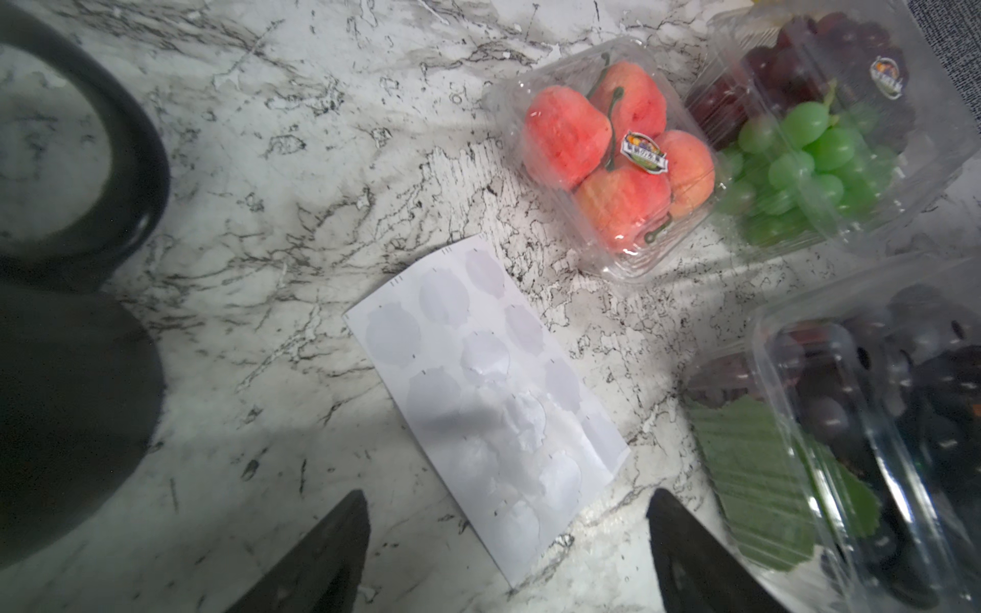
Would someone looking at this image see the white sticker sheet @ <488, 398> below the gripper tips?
No.
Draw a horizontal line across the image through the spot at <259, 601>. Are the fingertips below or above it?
The fingertips appear above the spot at <259, 601> in the image.
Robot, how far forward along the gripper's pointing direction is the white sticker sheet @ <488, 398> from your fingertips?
About 4.7 cm, forward only.
